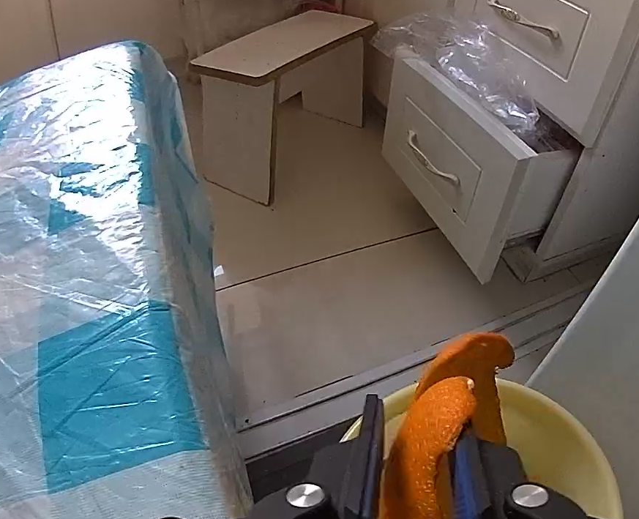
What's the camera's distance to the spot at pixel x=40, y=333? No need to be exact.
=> approximately 14 centimeters
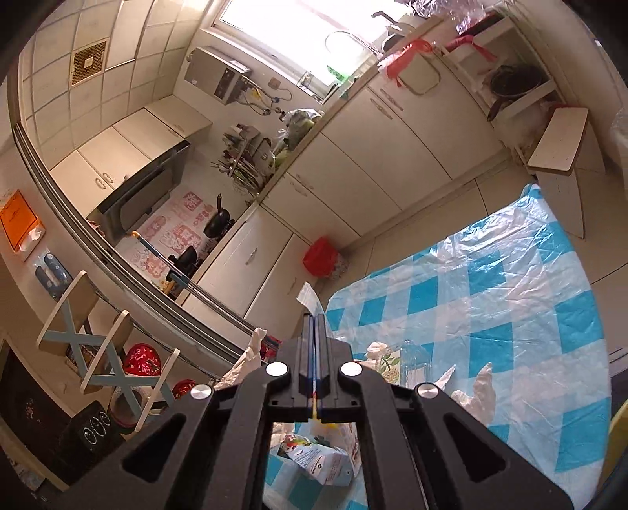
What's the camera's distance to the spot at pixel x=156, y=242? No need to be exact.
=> approximately 162 centimeters
